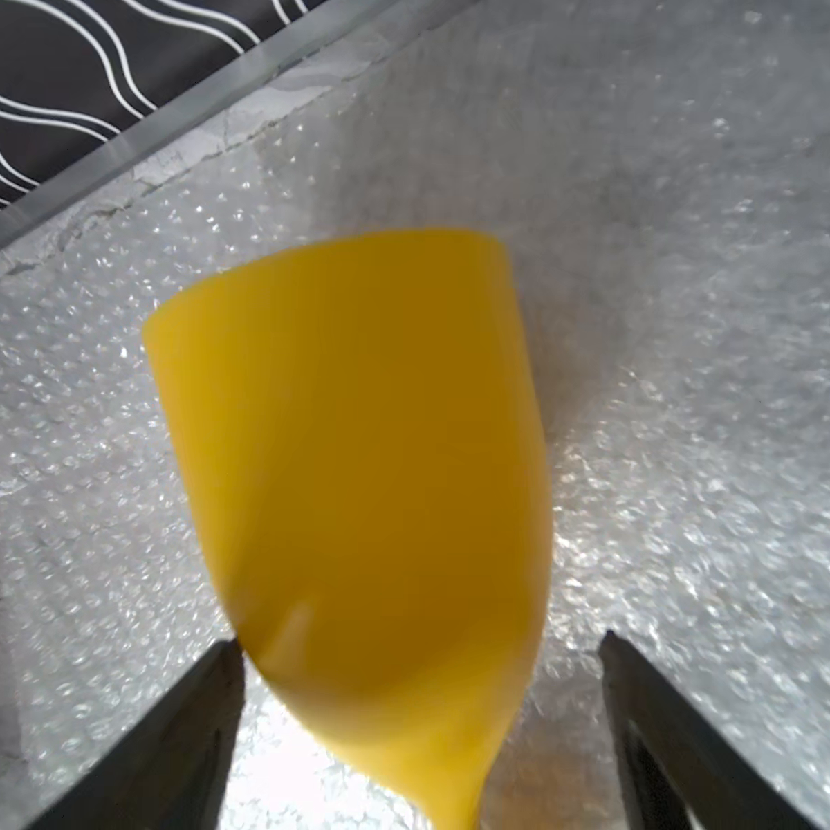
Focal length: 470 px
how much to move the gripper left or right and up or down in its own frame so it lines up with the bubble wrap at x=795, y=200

Right 91 millimetres; up 79 millimetres.

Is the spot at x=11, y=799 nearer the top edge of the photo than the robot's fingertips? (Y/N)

N.

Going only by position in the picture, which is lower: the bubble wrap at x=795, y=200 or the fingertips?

The fingertips.

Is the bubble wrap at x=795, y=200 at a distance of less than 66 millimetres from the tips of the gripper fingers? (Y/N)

N.

